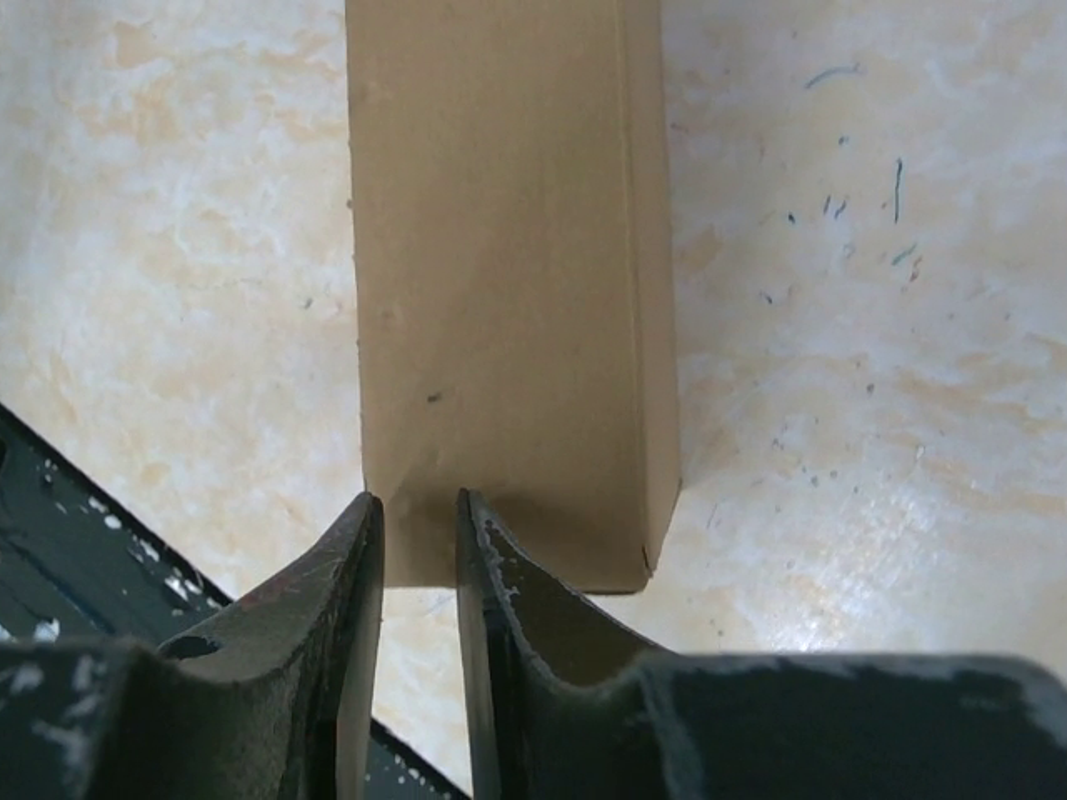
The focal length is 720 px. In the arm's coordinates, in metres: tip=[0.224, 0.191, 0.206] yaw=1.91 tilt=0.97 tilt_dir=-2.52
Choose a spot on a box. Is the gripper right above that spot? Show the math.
Box: pixel (514, 274)
Where the gripper would land: (449, 497)
Offset right in the image ~ 0.015 m
Offset up in the image ~ 0.050 m
Image right, in the arm's axes = (cos(yaw), sin(yaw)) = (cos(1.91), sin(1.91)) = (-0.333, 0.943)
Image up, in the arm's axes = (-sin(yaw), cos(yaw)) = (-0.943, -0.333)
Move = offset right * image right + offset up * image up = 0.015 * (-0.333, 0.943) + 0.050 * (-0.943, -0.333) = (-0.052, -0.003) m
Target = tip + move = (0.224, 0.191) + (-0.052, -0.003) = (0.172, 0.188) m
Length of the move = sqrt((-0.052)**2 + (-0.003)**2) = 0.052 m
Lined up (within 0.02 m)? 0.052 >= 0.02, so no
